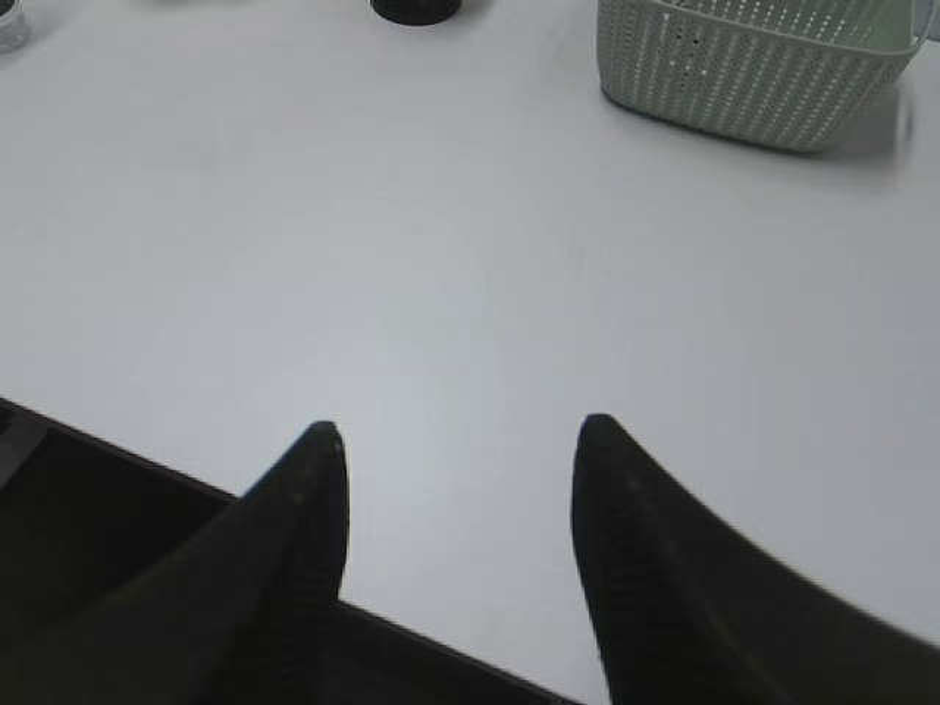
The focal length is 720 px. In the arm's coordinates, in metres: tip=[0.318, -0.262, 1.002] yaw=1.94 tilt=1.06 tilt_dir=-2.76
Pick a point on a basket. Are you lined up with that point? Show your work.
Basket: pixel (764, 66)
Where the gripper would land if it went straight down: (472, 699)
Offset right in the image ≈ 0.181 m
Offset up in the image ≈ 0.326 m
Image right, in the arm's axes = (cos(yaw), sin(yaw)) = (cos(1.94), sin(1.94)) = (-0.361, 0.933)
Image up, in the arm's axes = (-sin(yaw), cos(yaw)) = (-0.933, -0.361)
Move = offset right * image right + offset up * image up = 0.181 * (-0.361, 0.933) + 0.326 * (-0.933, -0.361) = (-0.369, 0.051) m
Target = tip + move = (0.318, -0.262) + (-0.369, 0.051) = (-0.051, -0.211) m
Length of the move = sqrt((-0.369)^2 + 0.051^2) = 0.373 m
Lined up (within 0.02 m)? 0.373 >= 0.02, so no
